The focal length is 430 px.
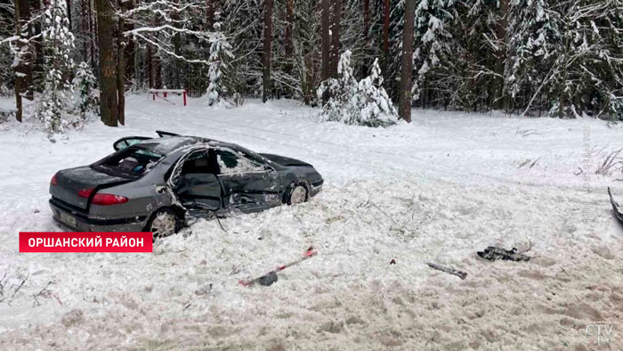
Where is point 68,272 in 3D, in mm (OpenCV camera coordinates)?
(-2740, 1091, 4852)

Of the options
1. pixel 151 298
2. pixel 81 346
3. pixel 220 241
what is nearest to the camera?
pixel 81 346

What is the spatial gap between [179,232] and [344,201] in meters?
3.06

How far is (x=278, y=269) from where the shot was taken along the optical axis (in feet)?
16.9

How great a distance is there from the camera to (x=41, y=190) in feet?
26.1

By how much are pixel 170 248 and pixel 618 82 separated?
70.6 ft

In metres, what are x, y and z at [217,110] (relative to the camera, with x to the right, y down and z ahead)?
(-4.87, -3.35, 22.30)

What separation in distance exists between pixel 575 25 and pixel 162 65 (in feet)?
105

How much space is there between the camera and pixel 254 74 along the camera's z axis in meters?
28.7

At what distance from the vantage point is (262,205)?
6.87m

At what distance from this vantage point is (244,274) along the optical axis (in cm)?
502

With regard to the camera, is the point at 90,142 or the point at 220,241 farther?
the point at 90,142

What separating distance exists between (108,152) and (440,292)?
363 inches

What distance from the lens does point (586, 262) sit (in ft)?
18.1

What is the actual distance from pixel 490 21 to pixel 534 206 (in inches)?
713

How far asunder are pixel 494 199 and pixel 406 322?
4.65m

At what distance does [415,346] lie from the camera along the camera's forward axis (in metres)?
3.76

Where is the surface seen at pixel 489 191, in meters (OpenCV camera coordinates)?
(3.55, 0.33, 8.54)

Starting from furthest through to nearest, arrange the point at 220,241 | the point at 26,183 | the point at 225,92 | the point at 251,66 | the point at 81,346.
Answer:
the point at 251,66 > the point at 225,92 > the point at 26,183 > the point at 220,241 > the point at 81,346

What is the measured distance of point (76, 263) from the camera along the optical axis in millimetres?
5059

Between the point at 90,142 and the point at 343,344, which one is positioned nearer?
the point at 343,344

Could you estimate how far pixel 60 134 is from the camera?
11547 millimetres

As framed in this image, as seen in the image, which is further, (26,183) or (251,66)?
(251,66)
